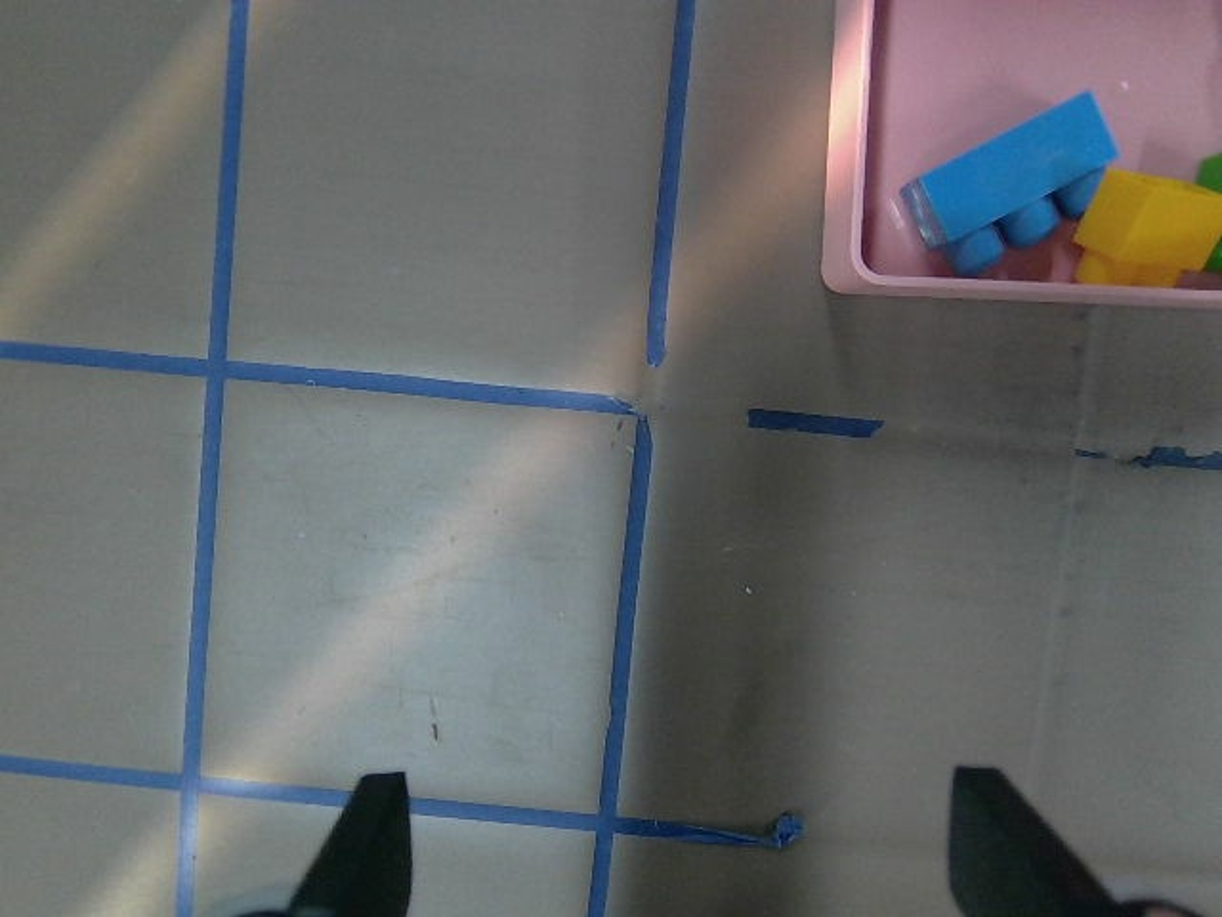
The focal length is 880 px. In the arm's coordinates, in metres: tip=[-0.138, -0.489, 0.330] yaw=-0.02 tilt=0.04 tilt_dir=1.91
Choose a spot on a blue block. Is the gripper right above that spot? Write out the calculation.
Blue block: at (1033, 176)
Going straight down, the gripper lands at: (647, 522)
Gap right in the picture ≈ 0.198 m
Gap up in the picture ≈ 0.180 m
Picture right, in the arm's axes = (cos(yaw), sin(yaw)) = (cos(-0.02), sin(-0.02)) = (1.000, -0.020)
Picture up, in the arm's axes = (-sin(yaw), cos(yaw)) = (0.020, 1.000)
Move = gap right · picture right + gap up · picture up = 0.198 · (1.000, -0.020) + 0.180 · (0.020, 1.000) = (0.202, 0.176) m
Target = tip + move = (-0.138, -0.489) + (0.202, 0.176) = (0.064, -0.313) m
Distance to move = √(0.202² + 0.176²) = 0.268 m
Lined up (within 0.02 m)? 0.268 ≥ 0.02, so no
